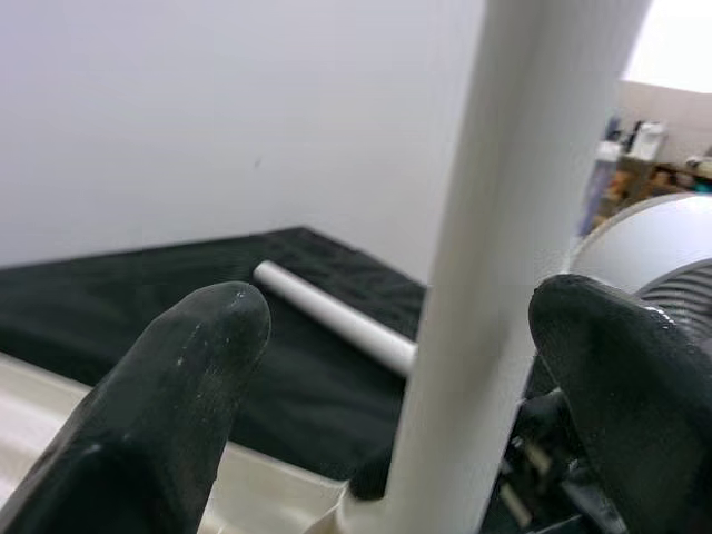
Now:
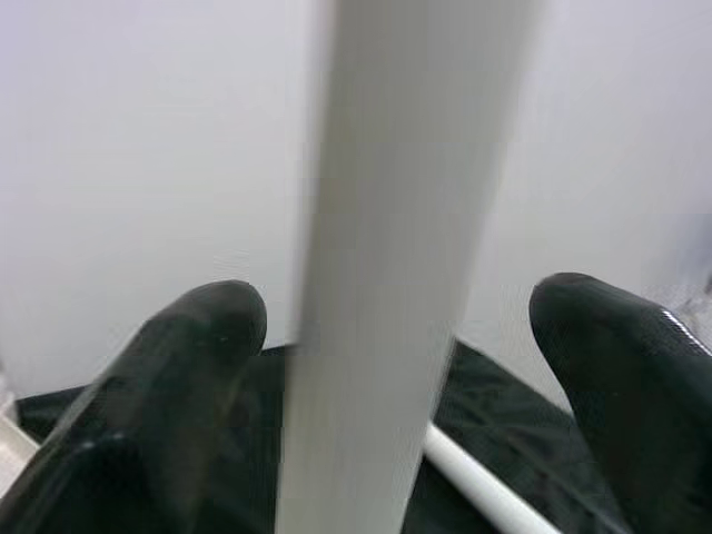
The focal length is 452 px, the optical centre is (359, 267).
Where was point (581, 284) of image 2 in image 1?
on the gripper
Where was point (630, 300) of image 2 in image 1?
on the gripper
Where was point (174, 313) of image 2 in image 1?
on the gripper
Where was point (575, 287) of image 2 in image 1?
on the gripper
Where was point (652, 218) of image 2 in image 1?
hidden
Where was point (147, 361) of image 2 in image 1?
on the gripper
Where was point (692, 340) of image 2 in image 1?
on the gripper
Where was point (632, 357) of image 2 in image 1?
on the gripper
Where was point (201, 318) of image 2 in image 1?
on the gripper
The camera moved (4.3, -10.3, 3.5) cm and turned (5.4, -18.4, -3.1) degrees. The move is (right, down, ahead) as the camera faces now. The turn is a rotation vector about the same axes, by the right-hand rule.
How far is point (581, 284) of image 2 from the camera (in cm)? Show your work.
In image 1: it moves with the camera, so can't triangulate
Estimated depth ≈ 8.9 cm
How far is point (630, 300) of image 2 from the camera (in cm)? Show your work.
In image 1: it moves with the camera, so can't triangulate
Estimated depth ≈ 7.6 cm
